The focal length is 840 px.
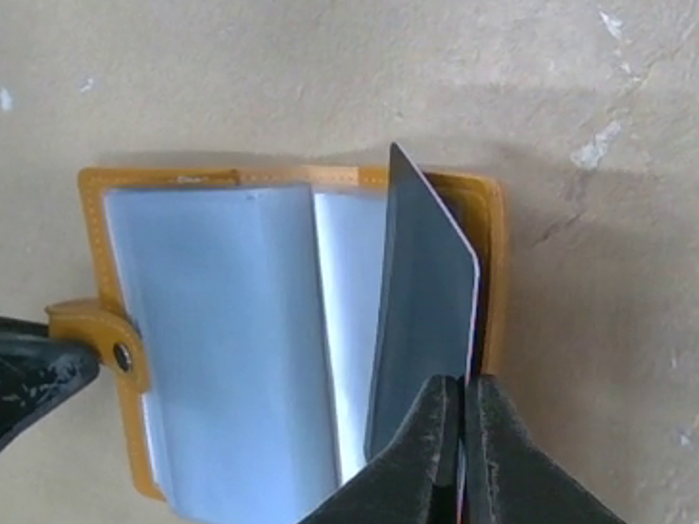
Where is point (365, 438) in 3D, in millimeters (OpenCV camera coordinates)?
(4, 44, 208)

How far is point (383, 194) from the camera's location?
0.652 ft

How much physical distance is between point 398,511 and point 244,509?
157mm

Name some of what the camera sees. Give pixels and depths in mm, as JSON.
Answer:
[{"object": "card holder", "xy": [216, 331], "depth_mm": 224}, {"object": "black credit card", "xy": [427, 302], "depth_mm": 163}]

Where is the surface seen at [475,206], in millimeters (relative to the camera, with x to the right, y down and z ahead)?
(27, -12, 179)

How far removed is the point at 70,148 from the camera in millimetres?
264

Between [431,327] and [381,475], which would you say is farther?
[431,327]

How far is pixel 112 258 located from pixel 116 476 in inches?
3.17

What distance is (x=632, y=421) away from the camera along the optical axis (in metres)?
0.179

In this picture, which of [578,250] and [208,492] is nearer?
[578,250]

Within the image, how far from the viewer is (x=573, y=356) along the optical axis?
184 millimetres

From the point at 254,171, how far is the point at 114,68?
55mm

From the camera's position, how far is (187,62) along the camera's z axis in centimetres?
23.2

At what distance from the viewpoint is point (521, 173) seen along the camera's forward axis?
0.184m

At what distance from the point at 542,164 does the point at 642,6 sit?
38mm

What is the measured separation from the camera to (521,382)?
19.3cm

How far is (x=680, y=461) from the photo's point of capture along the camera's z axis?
0.570ft

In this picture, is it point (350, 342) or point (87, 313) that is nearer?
point (350, 342)
